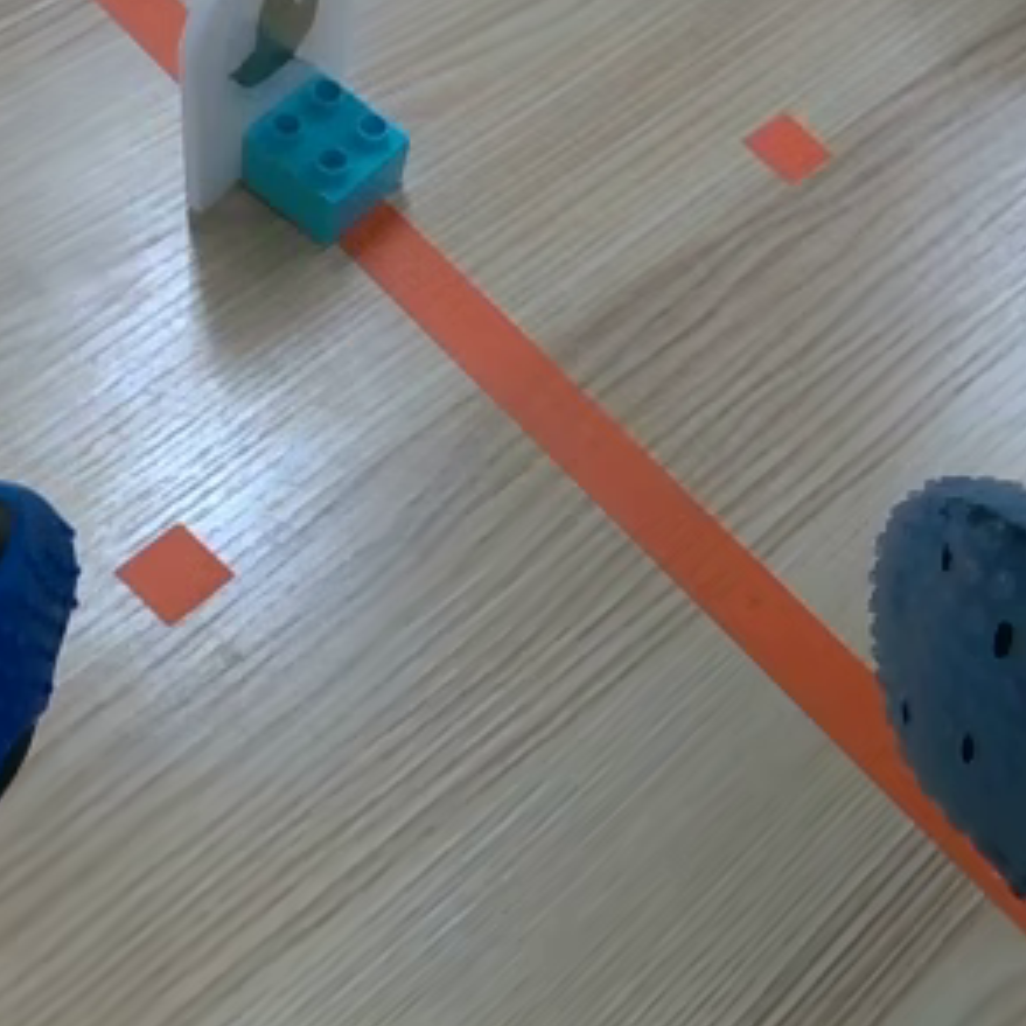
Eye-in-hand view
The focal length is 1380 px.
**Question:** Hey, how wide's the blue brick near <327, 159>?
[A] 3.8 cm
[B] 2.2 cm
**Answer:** A

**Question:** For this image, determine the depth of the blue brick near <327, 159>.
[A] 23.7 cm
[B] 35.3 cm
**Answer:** B

